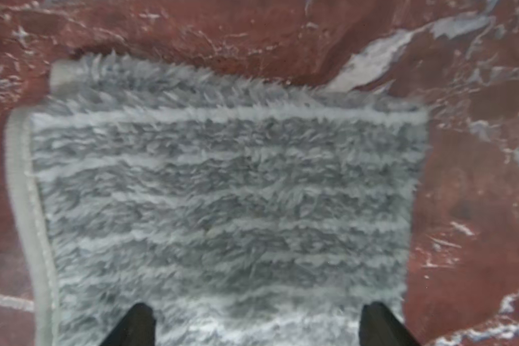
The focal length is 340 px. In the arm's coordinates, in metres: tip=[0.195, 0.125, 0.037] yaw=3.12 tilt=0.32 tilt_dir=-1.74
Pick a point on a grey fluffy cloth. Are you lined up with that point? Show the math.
Grey fluffy cloth: pixel (212, 197)
Going straight down, the gripper lands at: (255, 265)
Error right in the image: about -0.016 m
Error up in the image: about 0.024 m
Image right, in the arm's axes = (cos(yaw), sin(yaw)) = (cos(3.12), sin(3.12)) = (-1.000, 0.022)
Image up, in the arm's axes = (-sin(yaw), cos(yaw)) = (-0.022, -1.000)
Move = error right * image right + error up * image up = -0.016 * (-1.000, 0.022) + 0.024 * (-0.022, -1.000) = (0.015, -0.024) m
Target = tip + move = (0.195, 0.125) + (0.015, -0.024) = (0.210, 0.101) m
Length of the move = sqrt(0.015^2 + (-0.024)^2) = 0.028 m
Lined up (within 0.02 m)? 0.028 >= 0.02, so no
